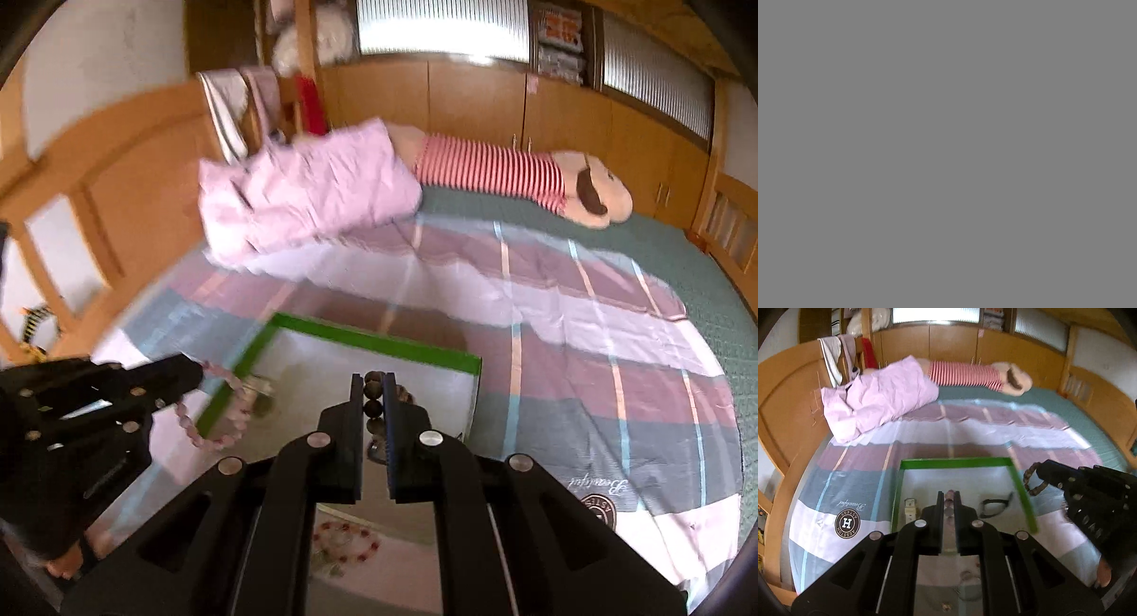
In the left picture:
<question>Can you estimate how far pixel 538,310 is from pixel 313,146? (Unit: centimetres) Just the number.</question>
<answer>67</answer>
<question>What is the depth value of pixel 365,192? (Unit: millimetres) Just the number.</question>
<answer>640</answer>
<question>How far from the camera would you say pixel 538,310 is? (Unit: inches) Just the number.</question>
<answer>18</answer>
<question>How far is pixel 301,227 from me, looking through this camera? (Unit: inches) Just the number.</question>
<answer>24</answer>
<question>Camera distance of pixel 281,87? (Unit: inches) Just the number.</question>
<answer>31</answer>
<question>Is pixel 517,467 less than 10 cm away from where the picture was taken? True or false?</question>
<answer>True.</answer>
